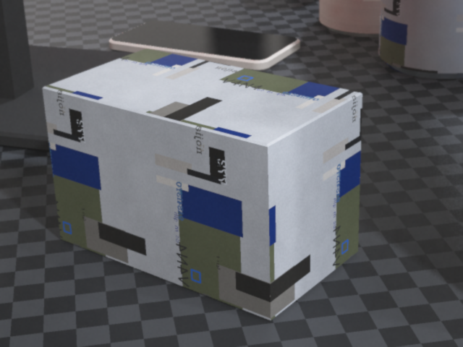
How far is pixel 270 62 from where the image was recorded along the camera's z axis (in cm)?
68.9

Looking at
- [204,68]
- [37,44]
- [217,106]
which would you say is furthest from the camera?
[37,44]

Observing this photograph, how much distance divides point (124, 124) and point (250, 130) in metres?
0.062

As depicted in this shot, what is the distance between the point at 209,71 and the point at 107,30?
38.2 cm

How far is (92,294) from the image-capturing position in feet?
1.352

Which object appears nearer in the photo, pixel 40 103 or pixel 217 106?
pixel 217 106

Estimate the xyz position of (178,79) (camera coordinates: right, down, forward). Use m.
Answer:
(-0.024, -0.043, 0.429)

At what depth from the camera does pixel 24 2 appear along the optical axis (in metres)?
0.900

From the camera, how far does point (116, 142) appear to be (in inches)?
16.06

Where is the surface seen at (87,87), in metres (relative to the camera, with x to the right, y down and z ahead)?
(-0.065, -0.039, 0.422)

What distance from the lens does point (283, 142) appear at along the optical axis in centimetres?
36.4

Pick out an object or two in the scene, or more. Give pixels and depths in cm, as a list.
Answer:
- box (208, 174): 38.0 cm

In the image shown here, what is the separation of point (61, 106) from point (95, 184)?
0.126 feet

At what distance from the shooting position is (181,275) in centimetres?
41.3

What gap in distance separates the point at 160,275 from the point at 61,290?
4.4 centimetres

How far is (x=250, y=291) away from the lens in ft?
1.276

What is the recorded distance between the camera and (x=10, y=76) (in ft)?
2.008
